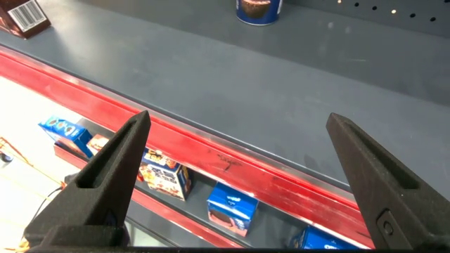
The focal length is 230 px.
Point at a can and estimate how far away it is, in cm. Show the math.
Pixel: (256, 11)
Edge pixels: (237, 12), (279, 12)
Size in pixels = 279 - 237 = 42 px
Physical size: about 6.6 cm
Distance = focal length * physical size / size in pixels = 230 * 6.6 / 42 = 36.1 cm
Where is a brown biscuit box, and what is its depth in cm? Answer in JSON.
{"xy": [24, 20], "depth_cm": 31.7}
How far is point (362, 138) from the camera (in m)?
0.100
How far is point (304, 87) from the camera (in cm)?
28.1
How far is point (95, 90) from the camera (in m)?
0.279
